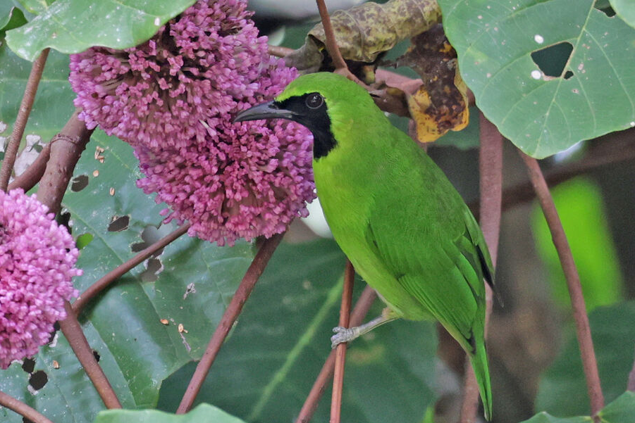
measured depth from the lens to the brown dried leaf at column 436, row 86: 463 mm.
